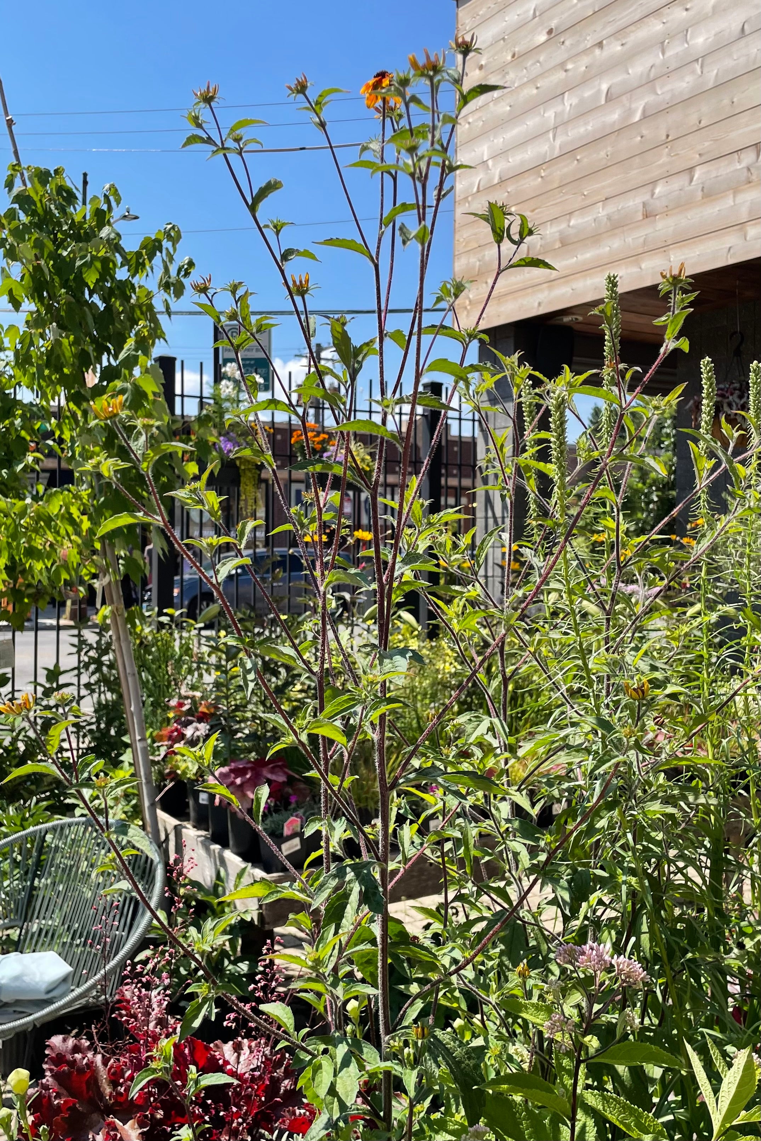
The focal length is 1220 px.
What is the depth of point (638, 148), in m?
5.995
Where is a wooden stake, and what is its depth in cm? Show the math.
Location: (130, 694)
Opposite edges: (105, 543), (158, 844)
Apparent size = √((158 − 105)² + (844 − 543)²) = 306 px
Actual size ≈ 105.0 cm
Depth = focal length × actual size / apparent size = 1220 × 105.0 / 306 = 418.6 cm
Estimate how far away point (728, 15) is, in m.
5.457
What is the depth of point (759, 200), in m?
5.275
